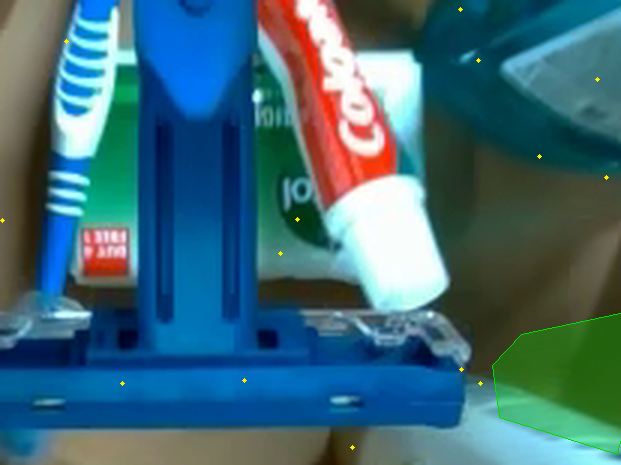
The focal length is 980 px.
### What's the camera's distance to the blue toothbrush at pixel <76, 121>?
Approximately 21.7 cm.

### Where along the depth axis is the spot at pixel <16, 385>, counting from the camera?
That's 8.3 cm.

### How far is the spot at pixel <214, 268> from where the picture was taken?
Depth: 8.2 cm.

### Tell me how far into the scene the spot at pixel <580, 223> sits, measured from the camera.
About 28.5 cm.

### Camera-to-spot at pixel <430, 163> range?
Its depth is about 27.4 cm.

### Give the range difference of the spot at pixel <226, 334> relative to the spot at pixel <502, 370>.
Looks like -19.3 cm.

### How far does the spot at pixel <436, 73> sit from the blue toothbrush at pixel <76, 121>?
That's roughly 9.7 cm.

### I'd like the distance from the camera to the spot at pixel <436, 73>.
It's roughly 26.0 cm from the lens.

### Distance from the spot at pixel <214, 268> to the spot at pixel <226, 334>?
Looks like 0.6 cm.

